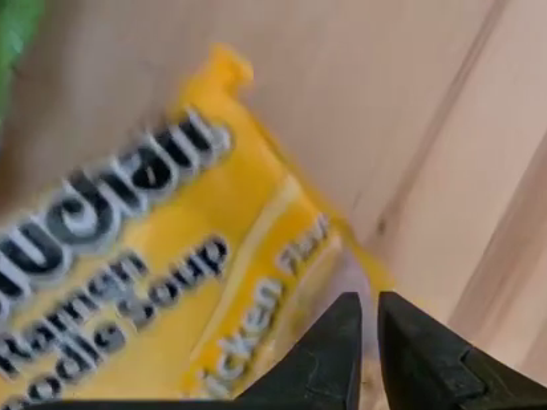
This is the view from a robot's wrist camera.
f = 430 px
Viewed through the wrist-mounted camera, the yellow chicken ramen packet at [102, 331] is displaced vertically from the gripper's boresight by 0.6 cm down.
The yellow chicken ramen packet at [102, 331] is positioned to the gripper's left.
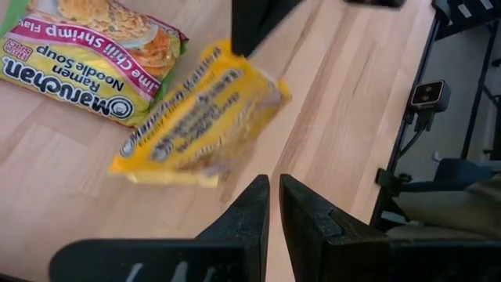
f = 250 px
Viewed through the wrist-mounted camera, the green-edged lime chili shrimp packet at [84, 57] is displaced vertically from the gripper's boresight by 5.1 cm up.
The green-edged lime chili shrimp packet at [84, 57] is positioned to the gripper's left.
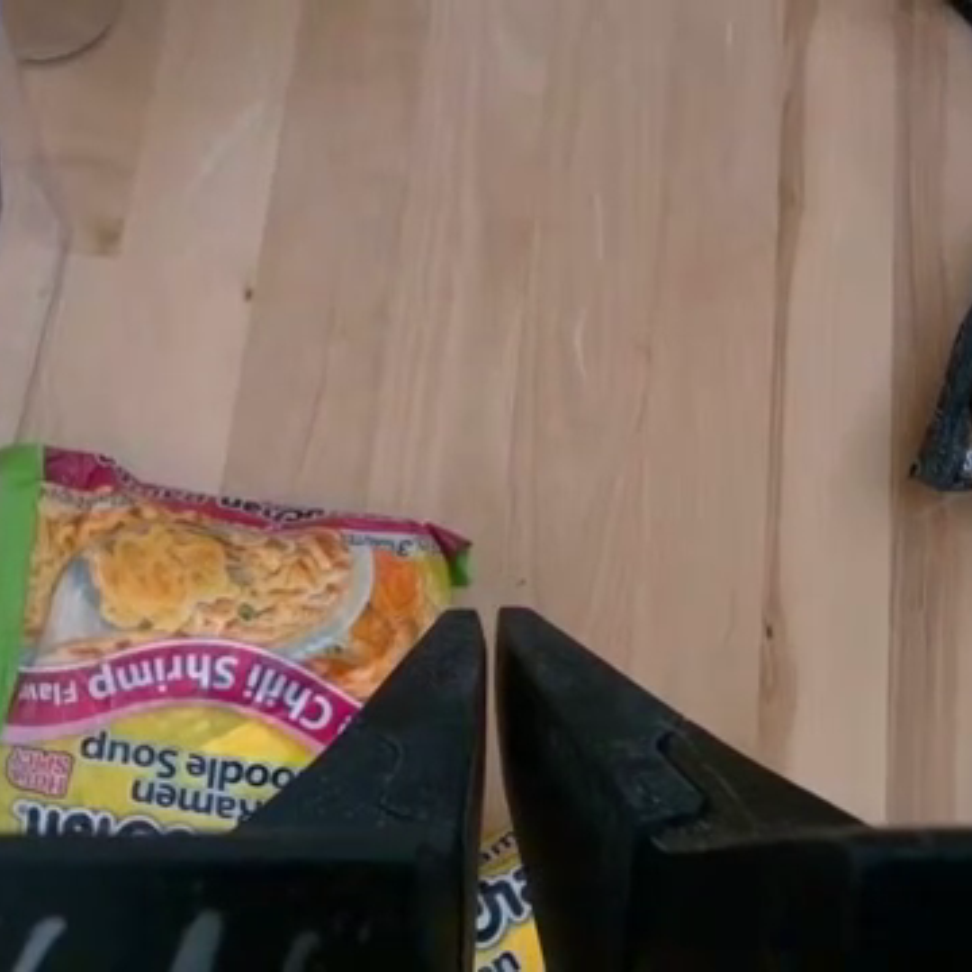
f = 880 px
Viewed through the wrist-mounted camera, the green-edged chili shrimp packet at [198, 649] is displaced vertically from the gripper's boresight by 6.7 cm down.
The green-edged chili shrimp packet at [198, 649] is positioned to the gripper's left.
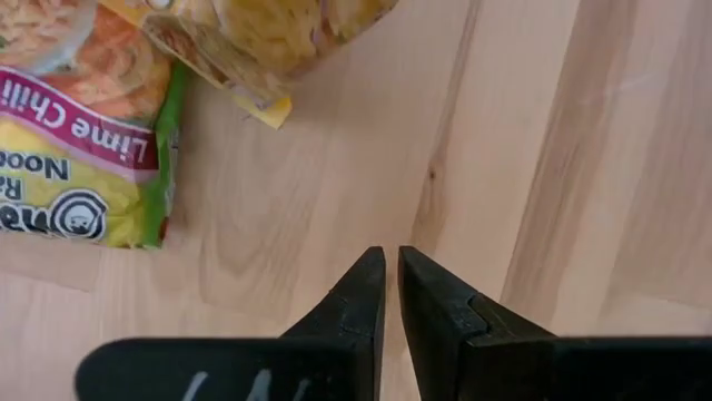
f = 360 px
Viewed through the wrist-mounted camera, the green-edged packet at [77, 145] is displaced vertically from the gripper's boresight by 3.0 cm up.
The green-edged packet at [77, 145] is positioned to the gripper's left.
